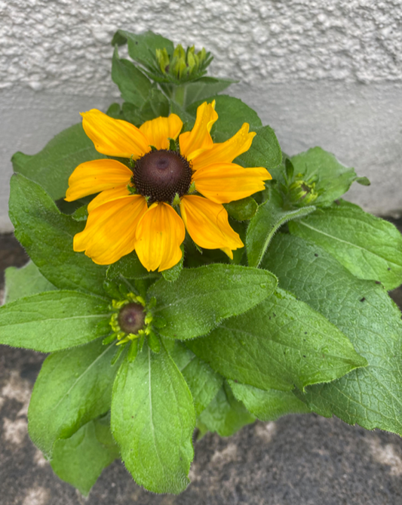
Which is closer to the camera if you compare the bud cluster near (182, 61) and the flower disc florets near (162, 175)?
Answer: The flower disc florets.
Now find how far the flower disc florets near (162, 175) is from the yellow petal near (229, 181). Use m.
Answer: 0.026 m.
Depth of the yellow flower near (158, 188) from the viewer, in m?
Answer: 0.214 m.
